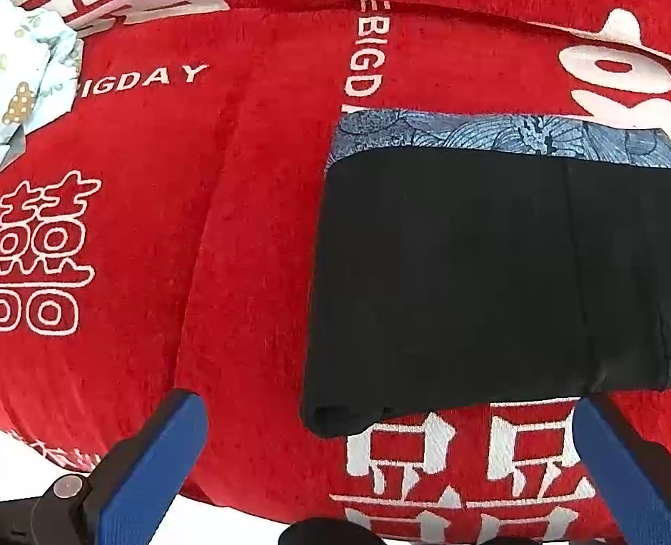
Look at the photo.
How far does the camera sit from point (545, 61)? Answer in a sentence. Along the camera's viewing axis, point (545, 61) is 15.1 in out.
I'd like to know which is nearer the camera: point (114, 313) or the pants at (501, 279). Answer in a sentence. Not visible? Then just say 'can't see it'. Between point (114, 313) and the pants at (501, 279), the one closer to the camera is the pants at (501, 279).
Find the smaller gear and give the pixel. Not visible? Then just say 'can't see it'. can't see it
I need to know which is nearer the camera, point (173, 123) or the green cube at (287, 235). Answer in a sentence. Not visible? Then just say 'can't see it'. can't see it
